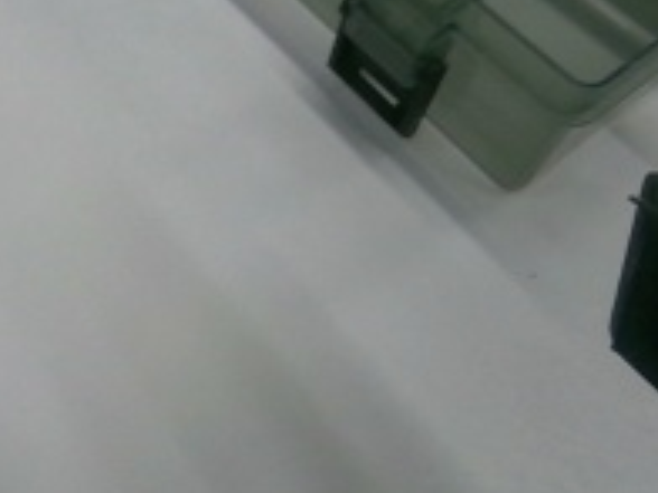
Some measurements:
more distant: the spot at pixel (x=297, y=172) or the spot at pixel (x=330, y=457) = The spot at pixel (x=297, y=172)
camera range to the spot at pixel (x=602, y=68) = 0.192 m
the spot at pixel (x=68, y=28) observed depth = 0.179 m
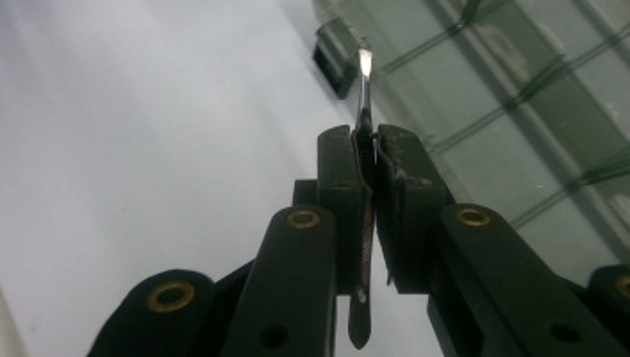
more distant: the spot at pixel (x=248, y=9) or the spot at pixel (x=423, y=309) = The spot at pixel (x=248, y=9)
camera range to the spot at pixel (x=24, y=166) = 0.203 m
the spot at pixel (x=11, y=179) observed depth = 0.202 m
